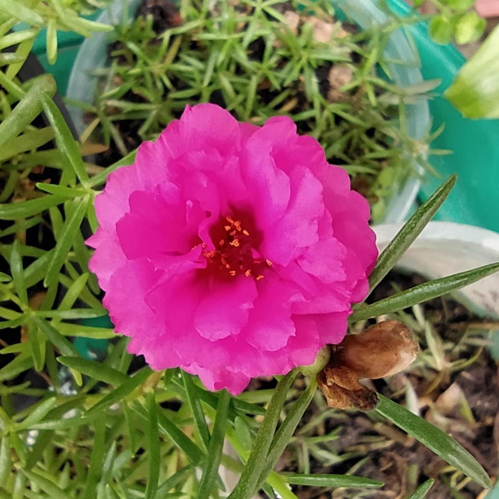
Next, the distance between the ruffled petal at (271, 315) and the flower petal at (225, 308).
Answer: 0.8cm.
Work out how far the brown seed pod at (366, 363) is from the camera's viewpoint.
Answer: 17.0cm.
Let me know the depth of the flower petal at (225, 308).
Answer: 14.8cm.
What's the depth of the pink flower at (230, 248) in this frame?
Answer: 15.9cm.
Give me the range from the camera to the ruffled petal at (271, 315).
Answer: 14.7cm.
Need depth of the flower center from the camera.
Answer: 15.8cm.
